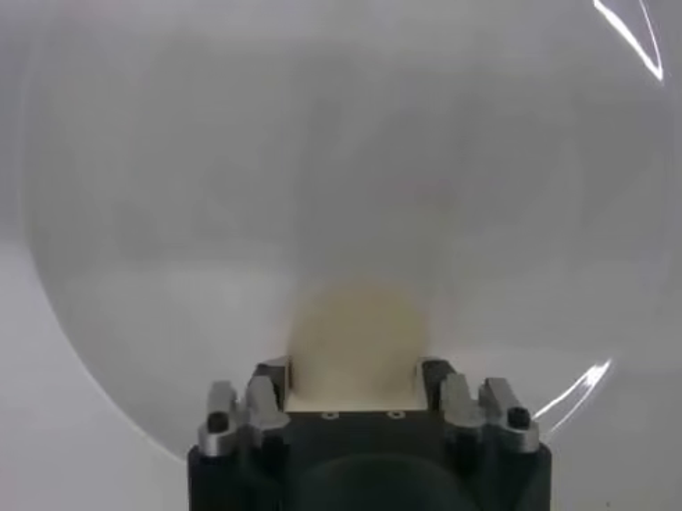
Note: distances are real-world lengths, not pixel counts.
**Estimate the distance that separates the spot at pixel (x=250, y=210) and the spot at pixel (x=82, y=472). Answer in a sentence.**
The distance separating the spot at pixel (x=250, y=210) and the spot at pixel (x=82, y=472) is roughly 0.154 m.

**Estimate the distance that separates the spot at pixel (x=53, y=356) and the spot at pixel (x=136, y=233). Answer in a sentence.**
The distance separating the spot at pixel (x=53, y=356) and the spot at pixel (x=136, y=233) is roughly 0.072 m.

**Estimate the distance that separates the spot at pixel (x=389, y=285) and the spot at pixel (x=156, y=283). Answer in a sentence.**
The distance separating the spot at pixel (x=389, y=285) and the spot at pixel (x=156, y=283) is roughly 0.112 m.

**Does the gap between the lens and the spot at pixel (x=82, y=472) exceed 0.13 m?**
yes

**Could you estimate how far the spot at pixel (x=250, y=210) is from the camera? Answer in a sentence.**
The spot at pixel (x=250, y=210) has a depth from the camera of 0.218 m.

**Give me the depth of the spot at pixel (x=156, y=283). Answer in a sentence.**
The spot at pixel (x=156, y=283) sits 0.212 m from the camera.

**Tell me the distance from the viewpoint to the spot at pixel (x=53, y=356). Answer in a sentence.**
Along the camera's viewing axis, the spot at pixel (x=53, y=356) is 0.212 m out.

